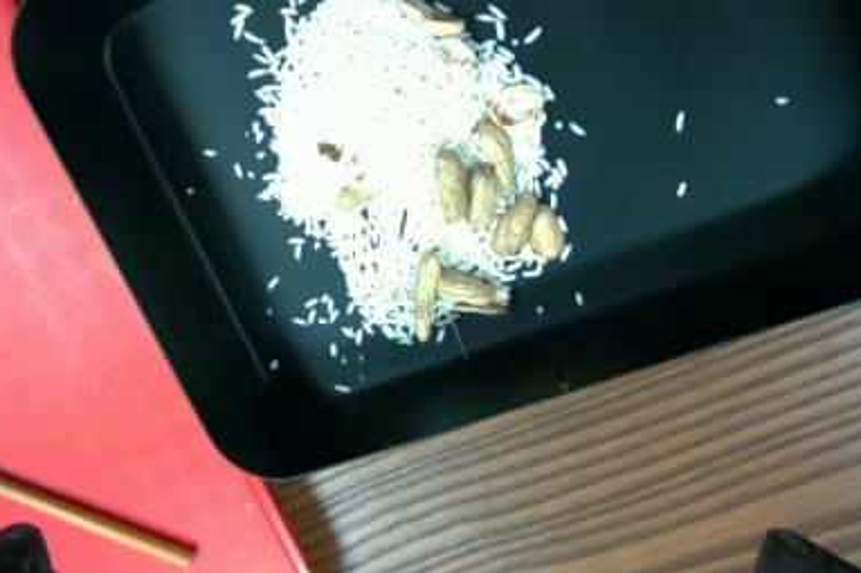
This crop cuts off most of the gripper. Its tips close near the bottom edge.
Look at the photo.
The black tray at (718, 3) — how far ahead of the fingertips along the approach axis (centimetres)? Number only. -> 18.0
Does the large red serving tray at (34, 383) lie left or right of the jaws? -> left
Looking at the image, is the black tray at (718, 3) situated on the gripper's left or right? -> right
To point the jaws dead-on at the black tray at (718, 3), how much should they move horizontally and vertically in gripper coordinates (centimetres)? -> right 10.1 / up 6.0
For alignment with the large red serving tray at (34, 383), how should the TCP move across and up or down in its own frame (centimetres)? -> left 16.4 / down 9.9
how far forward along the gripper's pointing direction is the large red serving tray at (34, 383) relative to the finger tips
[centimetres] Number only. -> 20.5
